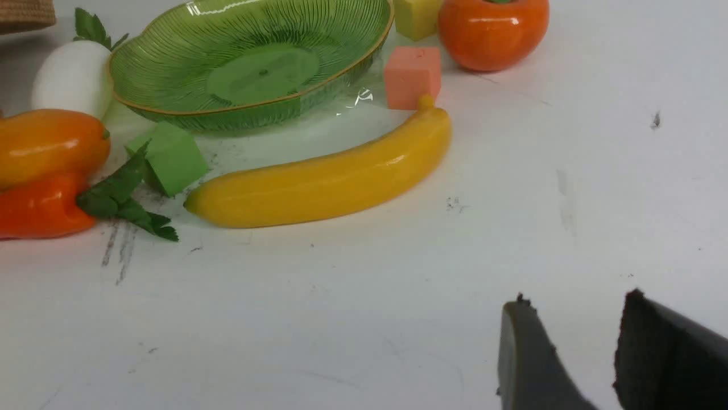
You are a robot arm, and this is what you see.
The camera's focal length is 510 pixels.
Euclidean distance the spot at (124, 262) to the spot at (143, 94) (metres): 0.18
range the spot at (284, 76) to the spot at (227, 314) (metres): 0.26
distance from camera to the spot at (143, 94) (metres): 0.44
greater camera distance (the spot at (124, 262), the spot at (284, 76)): spot at (284, 76)
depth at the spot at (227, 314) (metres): 0.28
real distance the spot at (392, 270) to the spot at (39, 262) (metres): 0.23
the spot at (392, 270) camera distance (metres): 0.29
